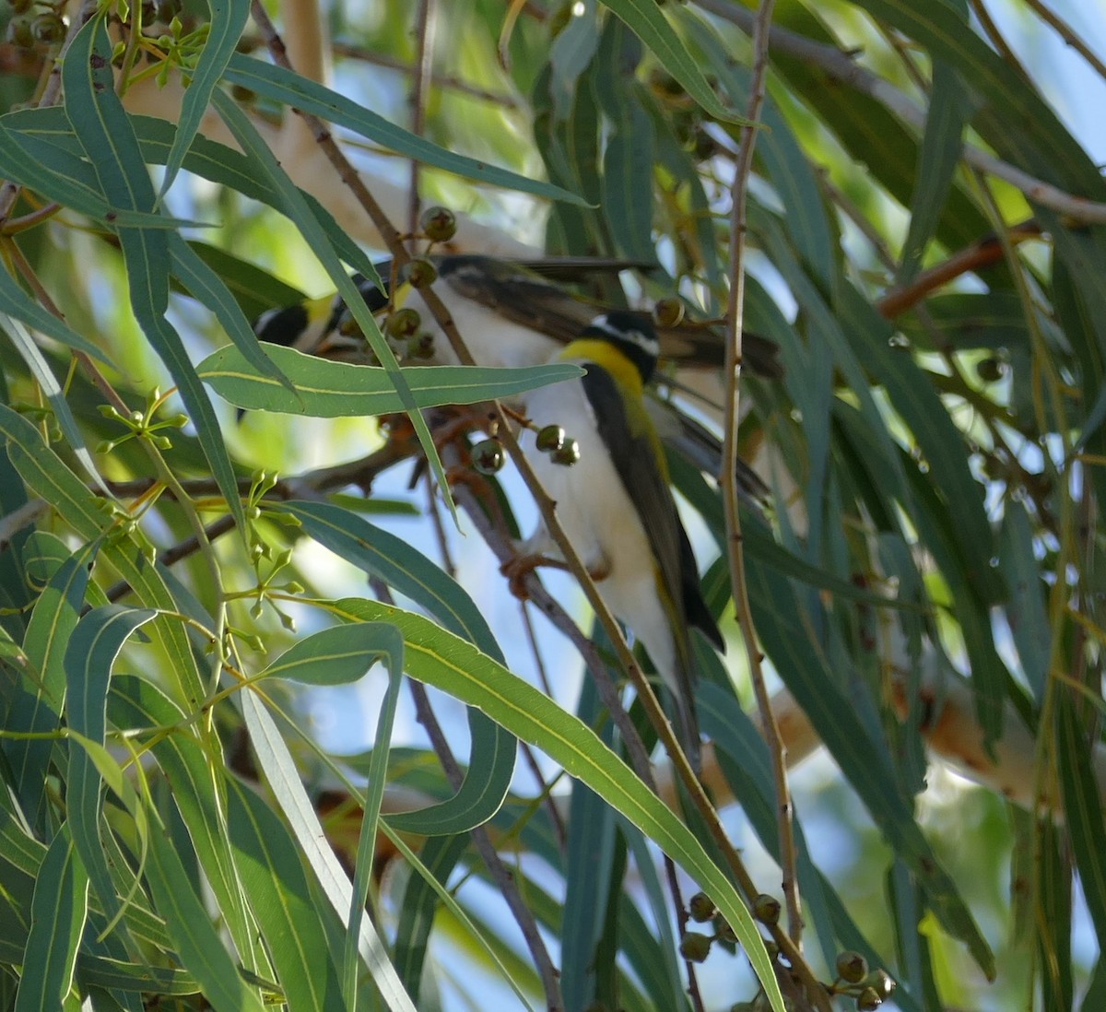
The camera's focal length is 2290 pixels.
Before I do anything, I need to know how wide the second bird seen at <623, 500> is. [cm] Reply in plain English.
A gripper closing on the second bird seen at <623, 500> needs an opening of about 3.8 cm.

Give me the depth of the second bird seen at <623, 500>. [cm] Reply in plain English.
The camera sees the second bird seen at <623, 500> at a depth of 54.8 cm.

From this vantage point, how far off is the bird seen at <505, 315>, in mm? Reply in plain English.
The bird seen at <505, 315> is at a depth of 585 mm.

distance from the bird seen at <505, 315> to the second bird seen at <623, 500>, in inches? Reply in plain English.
As the crow flies, the bird seen at <505, 315> to the second bird seen at <623, 500> is 2.6 in.

